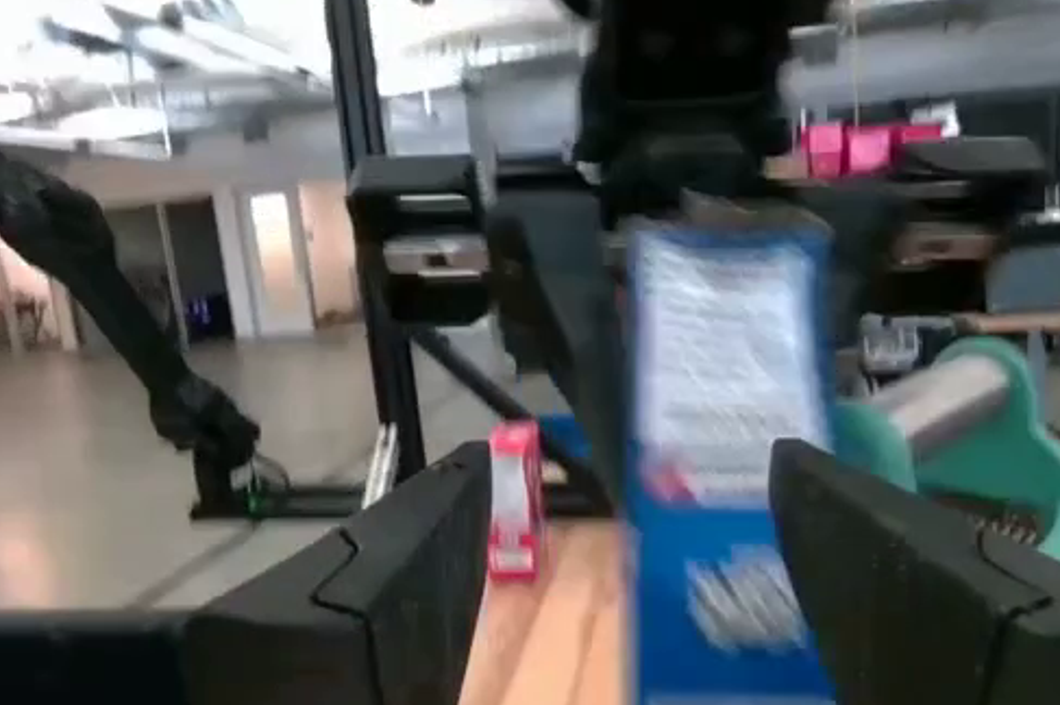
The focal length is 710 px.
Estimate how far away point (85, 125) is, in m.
4.558
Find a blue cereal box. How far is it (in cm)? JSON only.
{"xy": [728, 344], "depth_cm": 14.2}
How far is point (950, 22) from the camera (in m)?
4.322
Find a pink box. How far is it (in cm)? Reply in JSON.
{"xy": [516, 455], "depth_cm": 62.4}
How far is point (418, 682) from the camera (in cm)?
7.1
